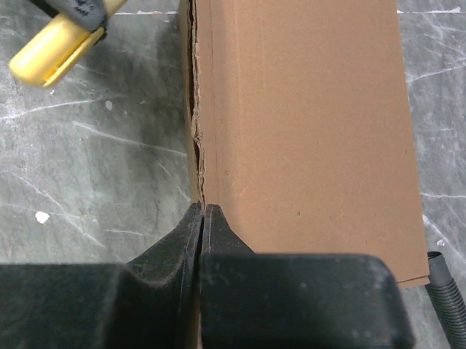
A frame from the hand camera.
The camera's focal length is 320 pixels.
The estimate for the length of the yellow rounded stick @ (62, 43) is 3.6 cm.
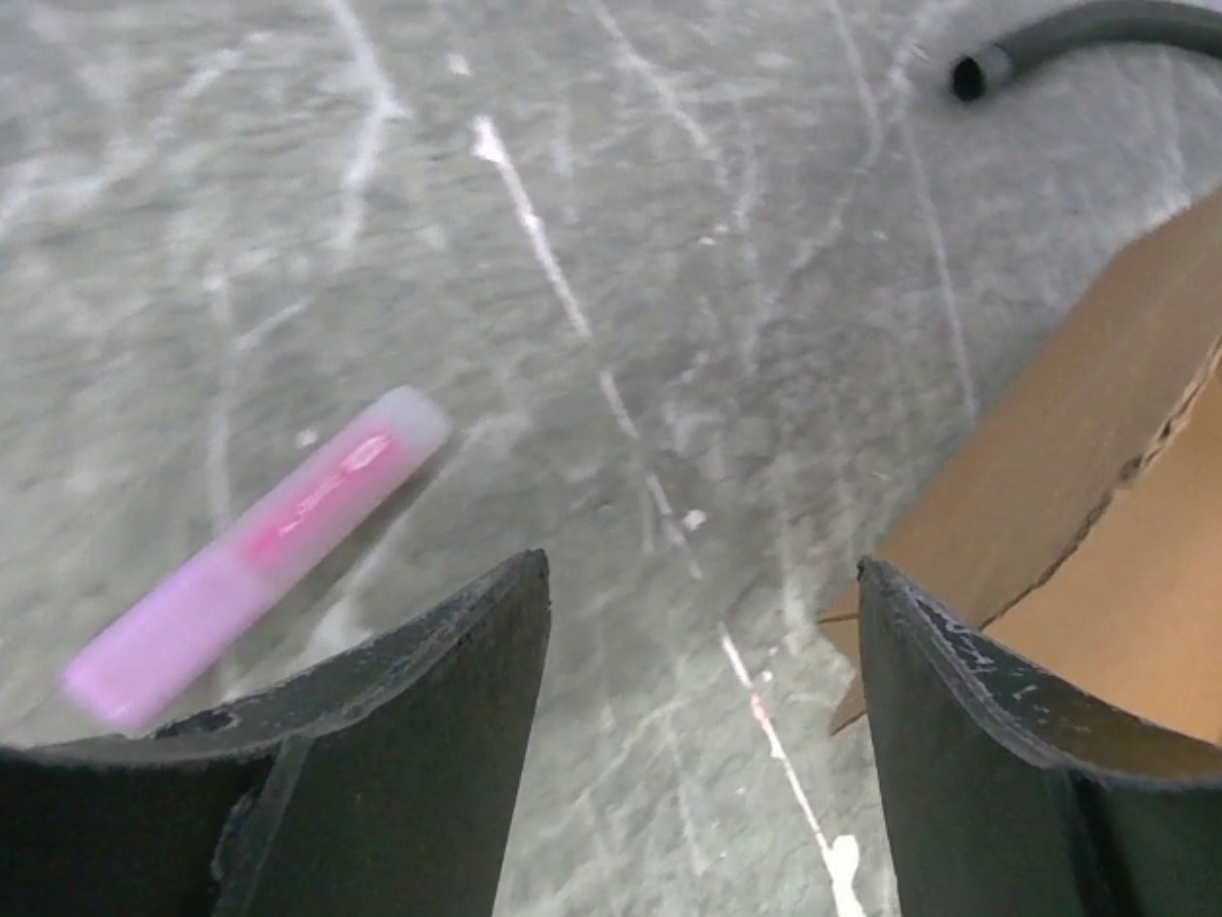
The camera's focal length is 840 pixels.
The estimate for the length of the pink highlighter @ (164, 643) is 11.8 cm.
